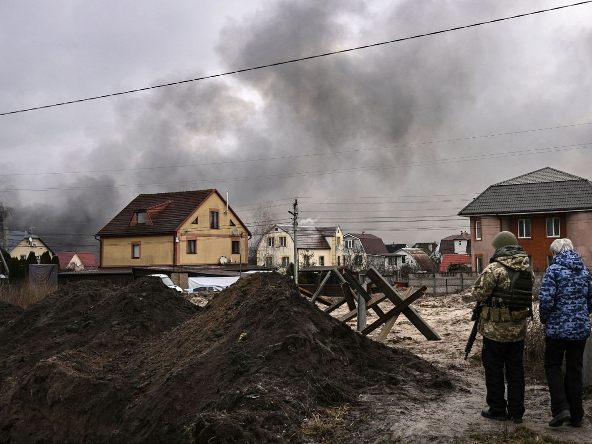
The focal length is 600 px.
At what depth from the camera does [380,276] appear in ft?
39.1

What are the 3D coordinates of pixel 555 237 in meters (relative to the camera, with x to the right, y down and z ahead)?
(17.83, 1.06, 41.66)

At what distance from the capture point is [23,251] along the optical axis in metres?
75.1

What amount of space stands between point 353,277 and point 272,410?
6.44 metres

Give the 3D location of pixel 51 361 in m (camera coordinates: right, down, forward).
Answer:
(-3.74, 2.13, 9.15)

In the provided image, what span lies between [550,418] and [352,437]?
208cm

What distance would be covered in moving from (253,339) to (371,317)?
10353 mm

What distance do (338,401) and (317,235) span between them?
227 ft

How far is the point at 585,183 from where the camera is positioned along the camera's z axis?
42581mm

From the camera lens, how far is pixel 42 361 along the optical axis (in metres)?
9.20

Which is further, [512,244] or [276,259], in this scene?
[276,259]

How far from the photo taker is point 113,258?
50852mm

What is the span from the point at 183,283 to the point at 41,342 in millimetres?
24759

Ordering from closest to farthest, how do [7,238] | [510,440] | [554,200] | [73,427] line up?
[510,440] < [73,427] < [554,200] < [7,238]

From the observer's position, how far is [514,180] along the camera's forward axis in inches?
1824

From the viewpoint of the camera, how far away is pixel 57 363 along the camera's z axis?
357 inches

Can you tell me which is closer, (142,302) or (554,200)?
(142,302)

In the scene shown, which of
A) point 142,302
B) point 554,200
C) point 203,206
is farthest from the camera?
point 203,206

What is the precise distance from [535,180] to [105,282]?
3846 centimetres

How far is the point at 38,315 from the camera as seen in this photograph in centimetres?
1307

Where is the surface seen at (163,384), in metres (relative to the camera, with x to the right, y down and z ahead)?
(-1.68, 2.05, 7.58)

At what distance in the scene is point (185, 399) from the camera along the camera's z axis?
7.09 meters
